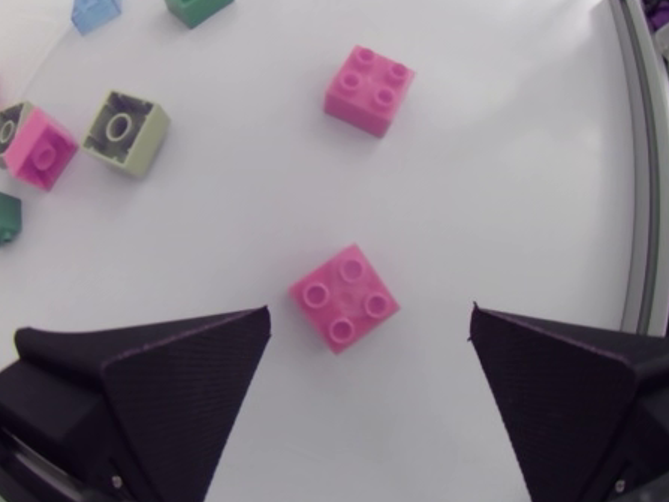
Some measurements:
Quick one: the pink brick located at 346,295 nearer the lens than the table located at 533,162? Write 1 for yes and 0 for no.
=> 1
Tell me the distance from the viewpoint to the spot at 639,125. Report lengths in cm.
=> 16.8 cm
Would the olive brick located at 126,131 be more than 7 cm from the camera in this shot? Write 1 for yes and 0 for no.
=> 1
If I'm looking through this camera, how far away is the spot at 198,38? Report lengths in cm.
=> 14.8 cm
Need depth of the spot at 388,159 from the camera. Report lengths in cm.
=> 15.2 cm
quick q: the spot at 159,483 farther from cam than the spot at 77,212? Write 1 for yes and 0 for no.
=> 0
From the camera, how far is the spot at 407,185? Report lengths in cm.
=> 15.2 cm
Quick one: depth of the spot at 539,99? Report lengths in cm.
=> 16.5 cm
